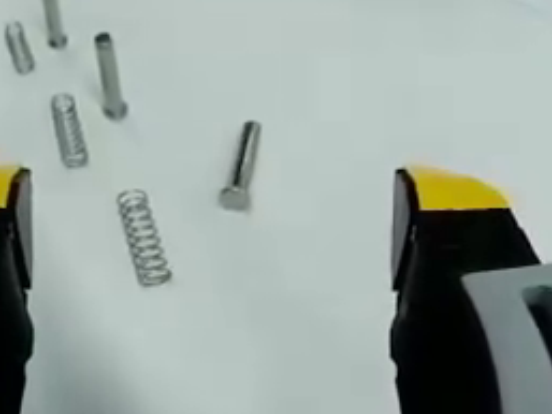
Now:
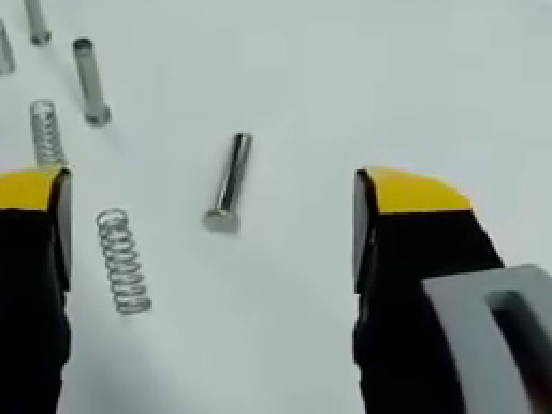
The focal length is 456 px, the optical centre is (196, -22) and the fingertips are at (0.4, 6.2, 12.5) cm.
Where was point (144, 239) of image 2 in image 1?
[163, 217]
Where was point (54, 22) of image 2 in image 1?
[69, 27]
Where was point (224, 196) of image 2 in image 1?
[236, 178]
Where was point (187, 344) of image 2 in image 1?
[205, 313]
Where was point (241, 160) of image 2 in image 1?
[252, 146]
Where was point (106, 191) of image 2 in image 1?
[126, 176]
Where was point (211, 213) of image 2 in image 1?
[226, 192]
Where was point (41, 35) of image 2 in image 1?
[59, 38]
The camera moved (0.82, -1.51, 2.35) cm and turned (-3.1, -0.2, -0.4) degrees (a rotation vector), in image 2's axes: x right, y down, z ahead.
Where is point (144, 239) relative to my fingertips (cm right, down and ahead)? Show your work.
Match in image 1: (163, 217)
Lens distortion: too large to triangulate
Estimated depth ≈ 19.5 cm
Right of the camera ≈ -2.5 cm
Down from the camera ≈ 12.7 cm
From the fingertips = (right, down, depth) − fingertips = (-2.5, 12.7, 19.5) − (0.4, 6.2, 12.5) = (-2.9, 6.5, 7.0) cm
Would the fingertips close on that exact spot? no
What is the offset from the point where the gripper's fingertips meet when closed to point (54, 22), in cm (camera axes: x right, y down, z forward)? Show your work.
Match in image 1: (69, 27)
Lens distortion: small
Corrected for the turn = (69, 27) rotated by (3.1, 0.2, 0.4) degrees = (71, 1)
Parallax in y = 1 − 22 = -21 px
Pixels from centre = 1 − (-22) = 23 px
Depth = (focal length × move down − pixels from centre × move ahead) ÷ parallax = (456 × (-1.51) − 23 × 2.35) ÷ (-21) = (-688.56 − 54.05) ÷ (-21) = -742.61 ÷ (-21) = 35.4 cm
Right of the camera ≈ -11.4 cm
Down from the camera ≈ 3.5 cm
From the fingertips = (right, down, depth) − fingertips = (-11.4, 3.5, 35.4) − (0.4, 6.2, 12.5) = (-11.8, -2.7, 22.9) cm
Would the fingertips close on that exact spot? no
